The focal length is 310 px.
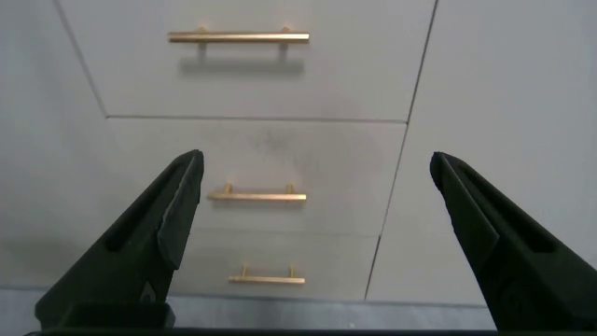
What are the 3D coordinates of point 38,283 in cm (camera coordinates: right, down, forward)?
(-62.5, 28.3, 73.1)

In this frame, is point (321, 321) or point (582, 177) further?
point (321, 321)

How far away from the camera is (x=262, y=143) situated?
16.90 inches

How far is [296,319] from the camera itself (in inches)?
29.14

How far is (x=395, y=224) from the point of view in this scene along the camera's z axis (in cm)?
54.3

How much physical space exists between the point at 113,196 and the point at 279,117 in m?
0.319

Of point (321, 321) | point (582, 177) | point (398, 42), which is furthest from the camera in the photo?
point (321, 321)

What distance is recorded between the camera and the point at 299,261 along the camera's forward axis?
2.050 feet

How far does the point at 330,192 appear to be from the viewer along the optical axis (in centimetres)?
49.3

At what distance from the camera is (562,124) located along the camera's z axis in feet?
1.346

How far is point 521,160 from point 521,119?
7.7 cm

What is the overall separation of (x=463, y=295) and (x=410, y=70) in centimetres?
62.3

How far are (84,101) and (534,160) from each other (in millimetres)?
637

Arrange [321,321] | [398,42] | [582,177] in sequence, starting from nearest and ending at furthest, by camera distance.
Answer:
[398,42], [582,177], [321,321]

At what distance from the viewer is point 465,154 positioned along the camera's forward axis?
0.444 m

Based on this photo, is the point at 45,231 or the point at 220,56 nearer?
the point at 220,56

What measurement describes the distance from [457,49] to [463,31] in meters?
0.020

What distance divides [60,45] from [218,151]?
218 mm

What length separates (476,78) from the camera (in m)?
0.370

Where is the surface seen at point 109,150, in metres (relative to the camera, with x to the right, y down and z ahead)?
(-0.271, -0.023, 0.439)

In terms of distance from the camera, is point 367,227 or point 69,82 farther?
point 367,227

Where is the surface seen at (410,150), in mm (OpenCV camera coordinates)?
(166, -23, 439)

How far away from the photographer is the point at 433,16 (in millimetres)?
324
